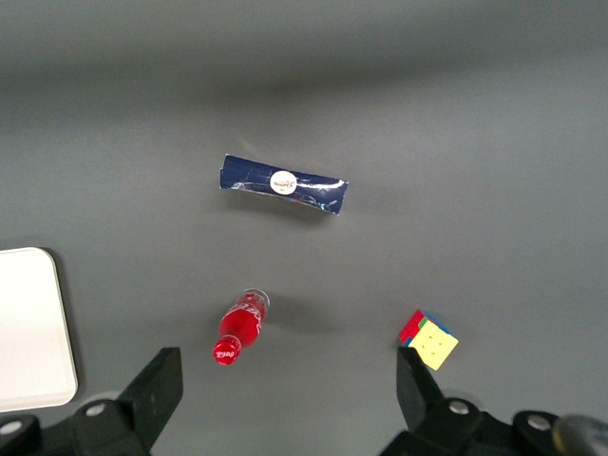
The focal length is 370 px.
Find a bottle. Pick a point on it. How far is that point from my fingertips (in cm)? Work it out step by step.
Where the fingertips would meet: pixel (285, 354), depth: about 15.5 cm
Bottle: pixel (241, 322), depth: about 46.7 cm
Ahead = object depth - fingertip depth = 46.7 - 15.5 = 31.2 cm
Right of the fingertips: about -7.6 cm
Down from the fingertips: about 6.7 cm
Straight-line distance = sqrt(ahead^2 + right^2 + down^2) = sqrt(31.2^2 + (-7.6)^2 + 6.7^2) = 32.8 cm
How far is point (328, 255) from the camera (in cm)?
58.1
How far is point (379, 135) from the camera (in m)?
0.56
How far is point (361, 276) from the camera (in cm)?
58.3
